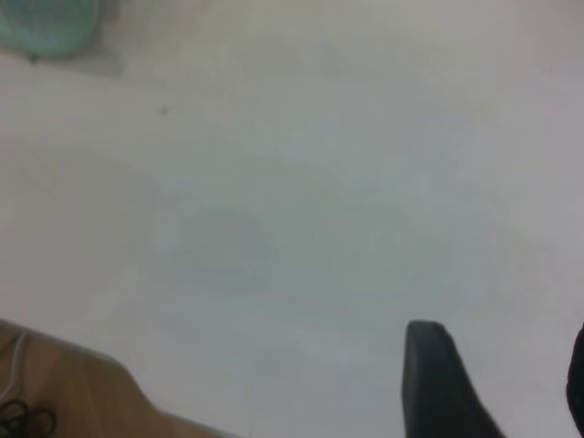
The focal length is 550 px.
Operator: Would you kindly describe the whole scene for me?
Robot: The camera looks down on a mostly bare, pale surface with a rounded greenish object partly visible in the top left corner. Dark gripper parts reach in from the lower right. In the bottom left corner, a brown area lies beyond the edge of the surface, with a light cord and some thin dark loops on it.
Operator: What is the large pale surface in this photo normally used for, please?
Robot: It looks like a tabletop, which is normally used for putting things on and working at.
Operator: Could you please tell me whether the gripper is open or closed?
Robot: The gripper appears to be open, with a gap between its dark fingers at the lower right.
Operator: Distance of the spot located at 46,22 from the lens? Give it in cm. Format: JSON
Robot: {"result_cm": 56.9}
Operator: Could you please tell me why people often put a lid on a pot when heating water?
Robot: A lid keeps heat and steam in, so the water comes to the boil faster.
